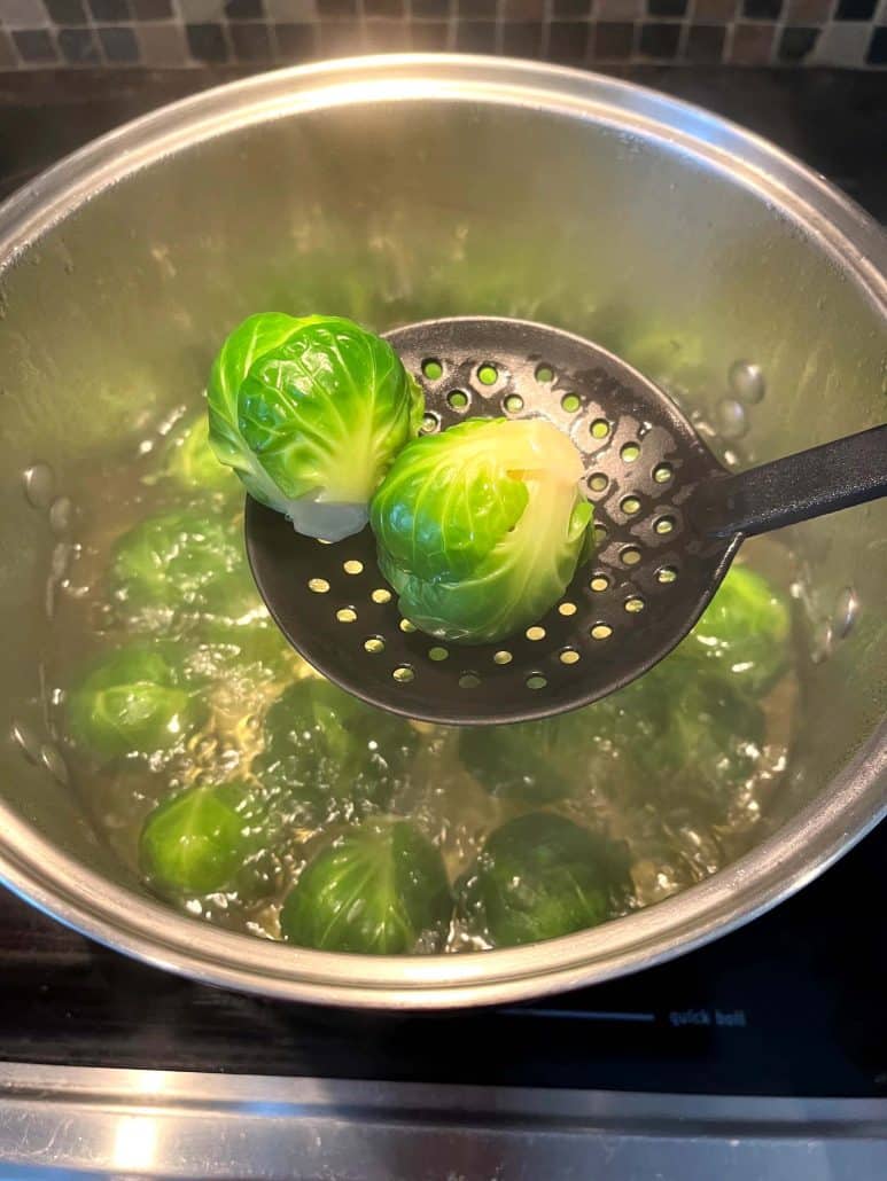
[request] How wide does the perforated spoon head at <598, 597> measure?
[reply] 0.081 m
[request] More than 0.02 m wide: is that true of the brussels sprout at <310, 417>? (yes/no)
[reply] yes
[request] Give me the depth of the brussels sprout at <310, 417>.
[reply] 0.243 m
